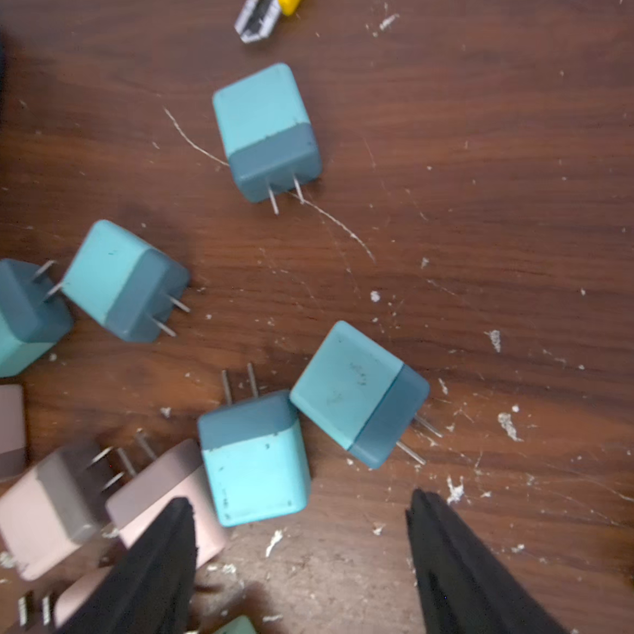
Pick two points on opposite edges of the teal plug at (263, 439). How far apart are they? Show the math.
True size: about 4.5 cm
Edges: (201, 453), (301, 432)
Size in pixels = sqrt((301 - 201)^2 + (453 - 432)^2) = 102 px
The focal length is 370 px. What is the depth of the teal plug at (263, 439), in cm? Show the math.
Depth = focal length * true size / size in pixels = 370 * 4.5 / 102 = 16.3 cm
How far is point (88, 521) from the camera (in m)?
0.170
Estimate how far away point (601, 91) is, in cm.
18.8
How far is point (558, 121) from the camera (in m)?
0.189
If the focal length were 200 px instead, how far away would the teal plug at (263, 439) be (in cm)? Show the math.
Depth = focal length * true size / size in pixels = 200 * 4.5 / 102 = 8.8 cm
